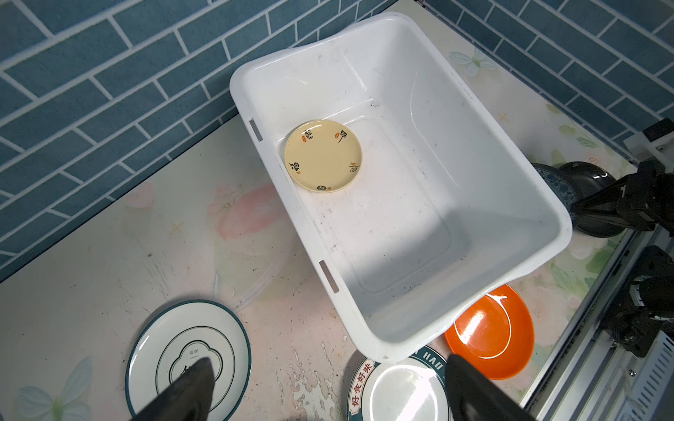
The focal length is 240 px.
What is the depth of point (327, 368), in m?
0.374
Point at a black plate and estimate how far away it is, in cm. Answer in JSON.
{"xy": [588, 176], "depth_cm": 47.9}
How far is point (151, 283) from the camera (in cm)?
39.9
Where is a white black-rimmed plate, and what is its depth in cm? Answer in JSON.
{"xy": [195, 329], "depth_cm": 37.7}
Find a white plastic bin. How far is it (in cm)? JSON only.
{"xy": [448, 218], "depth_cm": 44.5}
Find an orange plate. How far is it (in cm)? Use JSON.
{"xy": [490, 335], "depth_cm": 39.6}
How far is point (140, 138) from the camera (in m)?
0.405
